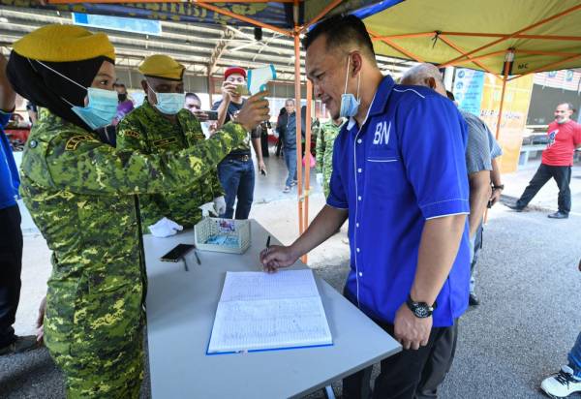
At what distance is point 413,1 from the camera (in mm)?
2531

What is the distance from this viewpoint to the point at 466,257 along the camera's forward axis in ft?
3.19

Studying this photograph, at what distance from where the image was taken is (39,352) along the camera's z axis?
1.87 meters

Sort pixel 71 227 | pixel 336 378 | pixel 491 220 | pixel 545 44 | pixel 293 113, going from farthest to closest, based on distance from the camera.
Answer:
pixel 293 113, pixel 491 220, pixel 545 44, pixel 71 227, pixel 336 378

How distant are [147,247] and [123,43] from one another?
11.8 m

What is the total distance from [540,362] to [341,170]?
5.98ft

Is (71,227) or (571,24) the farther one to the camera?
(571,24)

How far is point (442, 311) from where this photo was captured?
0.92 meters

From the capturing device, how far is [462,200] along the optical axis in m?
0.76

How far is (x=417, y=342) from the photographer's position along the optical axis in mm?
859

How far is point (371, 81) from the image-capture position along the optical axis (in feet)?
3.14

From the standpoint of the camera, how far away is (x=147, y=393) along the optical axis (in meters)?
1.60

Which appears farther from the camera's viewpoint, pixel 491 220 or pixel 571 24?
pixel 491 220

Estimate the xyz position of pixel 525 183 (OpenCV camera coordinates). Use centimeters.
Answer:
(499, -34, 657)

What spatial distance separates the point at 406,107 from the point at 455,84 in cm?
657

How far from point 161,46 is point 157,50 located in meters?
0.53

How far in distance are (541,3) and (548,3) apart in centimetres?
5

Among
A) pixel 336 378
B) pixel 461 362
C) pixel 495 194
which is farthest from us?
pixel 495 194

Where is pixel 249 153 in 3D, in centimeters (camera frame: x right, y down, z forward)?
(-41, -46, 309)

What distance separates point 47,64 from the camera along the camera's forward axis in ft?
2.72

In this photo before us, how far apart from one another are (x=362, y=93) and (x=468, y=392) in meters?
1.65

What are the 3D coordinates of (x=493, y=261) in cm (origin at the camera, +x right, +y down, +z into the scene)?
(206, 63, 313)

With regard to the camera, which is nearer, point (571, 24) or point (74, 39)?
point (74, 39)
